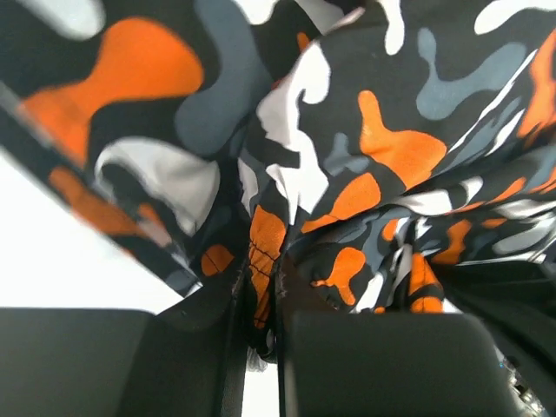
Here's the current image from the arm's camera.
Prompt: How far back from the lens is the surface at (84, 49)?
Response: 107 millimeters

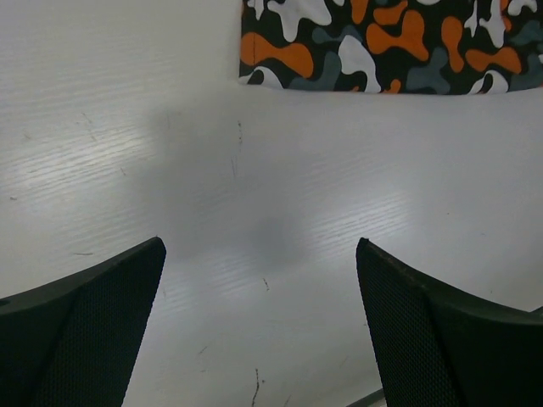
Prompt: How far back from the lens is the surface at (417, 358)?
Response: 85 millimeters

